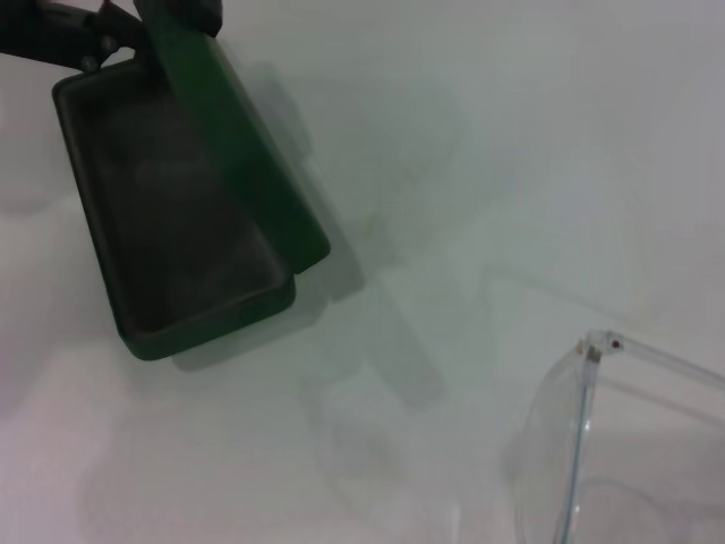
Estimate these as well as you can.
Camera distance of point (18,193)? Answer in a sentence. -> The camera's distance to point (18,193) comes out to 333 mm.
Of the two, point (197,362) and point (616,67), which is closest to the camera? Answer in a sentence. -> From the camera's viewpoint, the closer of point (197,362) and point (616,67) is point (197,362).
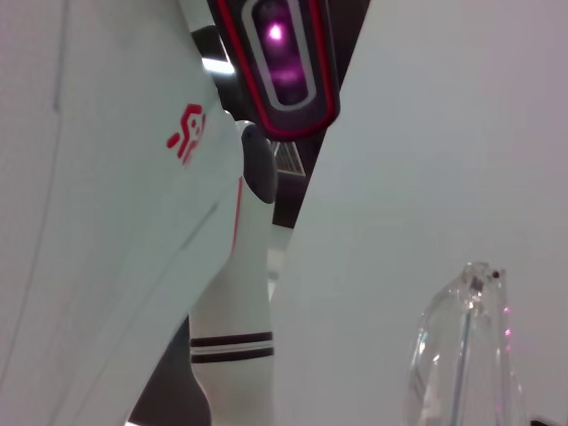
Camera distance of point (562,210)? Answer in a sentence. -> The camera's distance to point (562,210) comes out to 868 mm.
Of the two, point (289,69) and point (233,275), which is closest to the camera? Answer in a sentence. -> From the camera's viewpoint, the closer of point (289,69) and point (233,275) is point (289,69).
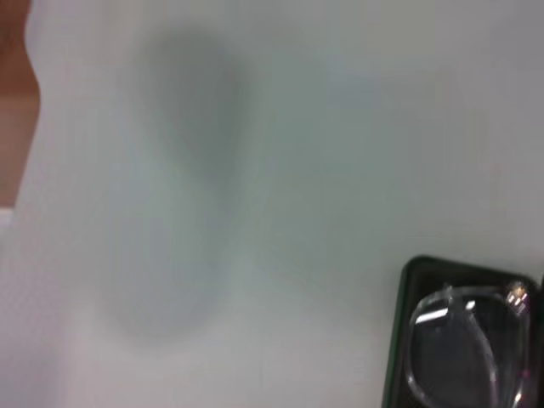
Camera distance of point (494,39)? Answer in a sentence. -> The camera's distance to point (494,39) comes out to 323 mm.
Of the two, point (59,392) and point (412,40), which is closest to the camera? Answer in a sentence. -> From the camera's viewpoint, the closer of point (59,392) and point (412,40) is point (59,392).
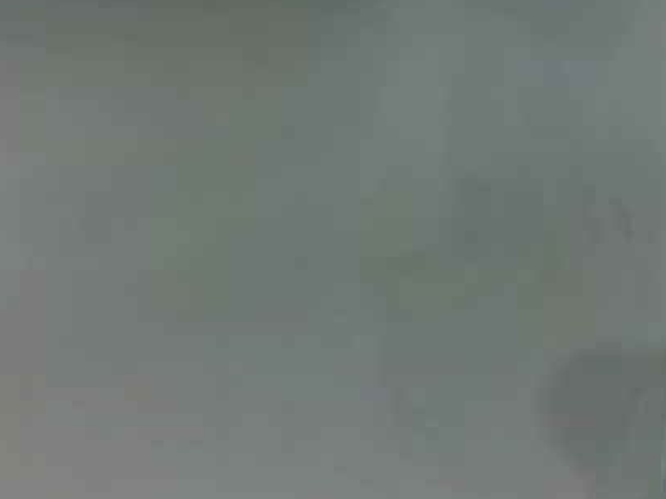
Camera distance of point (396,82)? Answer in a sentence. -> The camera's distance to point (396,82) comes out to 305 mm.
